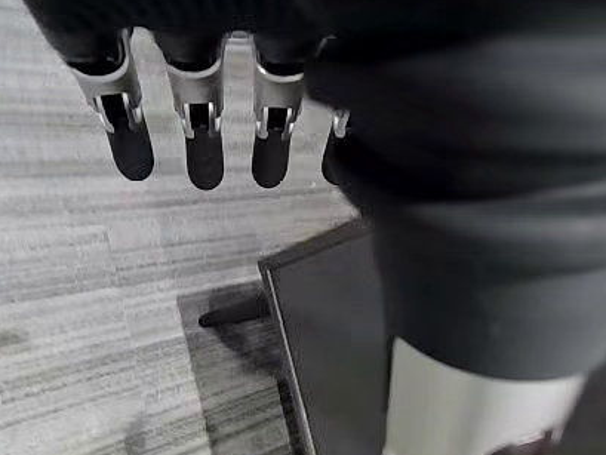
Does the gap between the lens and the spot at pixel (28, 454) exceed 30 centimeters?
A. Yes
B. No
A.
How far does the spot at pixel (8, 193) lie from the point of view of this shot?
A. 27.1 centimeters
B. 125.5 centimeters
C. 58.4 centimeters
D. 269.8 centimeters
C.
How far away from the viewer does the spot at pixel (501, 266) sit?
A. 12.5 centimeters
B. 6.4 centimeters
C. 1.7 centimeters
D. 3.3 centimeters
B.
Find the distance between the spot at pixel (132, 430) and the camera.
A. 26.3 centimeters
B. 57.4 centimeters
B.
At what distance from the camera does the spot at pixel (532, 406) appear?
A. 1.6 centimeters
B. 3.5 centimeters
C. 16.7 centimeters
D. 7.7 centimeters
D.
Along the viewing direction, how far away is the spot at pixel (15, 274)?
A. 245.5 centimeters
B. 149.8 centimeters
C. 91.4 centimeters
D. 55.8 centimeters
D.
